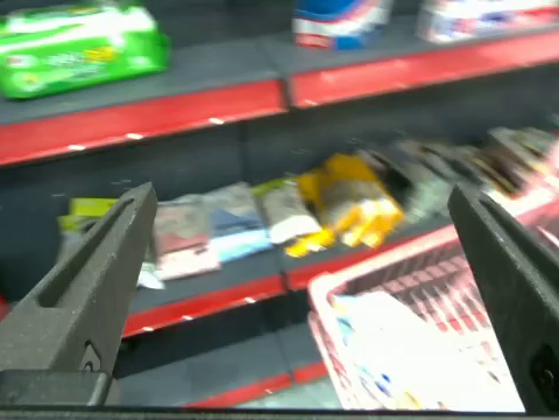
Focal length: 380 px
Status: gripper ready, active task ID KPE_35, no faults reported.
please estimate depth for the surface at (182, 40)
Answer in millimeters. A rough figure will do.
The surface at (182, 40) sits 601 millimetres from the camera.

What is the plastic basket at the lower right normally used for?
Carrying shopping items

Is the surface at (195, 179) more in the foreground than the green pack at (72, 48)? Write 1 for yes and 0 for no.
0

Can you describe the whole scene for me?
Dark shelves with red front edges hold a range of packaged goods, including a bright green pack at the upper left and a row of small, colourful packets below. A pale pink and white plastic basket is at the lower right. The dark jaws of a gripper frame the view on both sides.

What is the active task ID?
The active task ID is KPE_35.

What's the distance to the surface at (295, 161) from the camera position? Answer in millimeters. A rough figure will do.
The surface at (295, 161) has a depth from the camera of 970 millimetres.

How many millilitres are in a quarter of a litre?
250 millilitres

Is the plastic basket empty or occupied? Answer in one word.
Occupied

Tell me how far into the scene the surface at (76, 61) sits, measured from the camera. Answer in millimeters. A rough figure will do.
The depth of the surface at (76, 61) is 458 millimetres.

